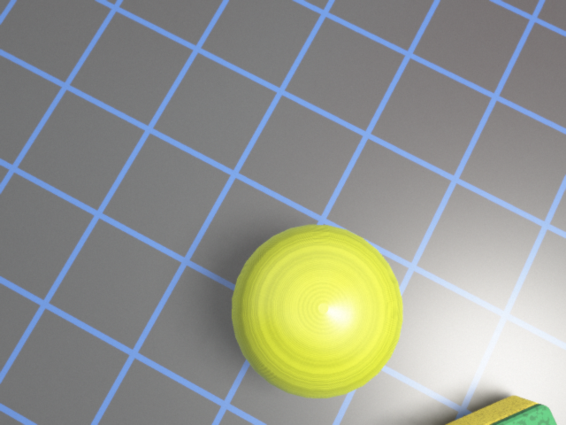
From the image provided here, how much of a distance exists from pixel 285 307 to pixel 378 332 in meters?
0.04

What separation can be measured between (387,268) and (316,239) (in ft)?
0.10

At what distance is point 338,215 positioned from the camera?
284 mm

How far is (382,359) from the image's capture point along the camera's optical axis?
219 mm

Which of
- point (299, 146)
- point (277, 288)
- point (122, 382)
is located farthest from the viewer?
point (299, 146)

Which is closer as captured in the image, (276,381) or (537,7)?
(276,381)

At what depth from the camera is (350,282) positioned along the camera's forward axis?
209 mm

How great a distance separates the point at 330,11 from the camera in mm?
303

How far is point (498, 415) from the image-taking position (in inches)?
9.71

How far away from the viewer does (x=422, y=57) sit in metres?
0.30

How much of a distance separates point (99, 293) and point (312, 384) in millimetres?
121

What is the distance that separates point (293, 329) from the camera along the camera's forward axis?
0.675ft

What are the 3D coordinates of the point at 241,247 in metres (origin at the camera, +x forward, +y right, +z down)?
(0.280, -0.020, 0.017)

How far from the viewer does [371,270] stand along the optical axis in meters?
0.22

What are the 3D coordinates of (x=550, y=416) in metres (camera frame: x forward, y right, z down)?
(0.236, 0.111, 0.085)

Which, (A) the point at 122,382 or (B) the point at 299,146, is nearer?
(A) the point at 122,382

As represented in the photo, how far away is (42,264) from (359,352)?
0.16 m
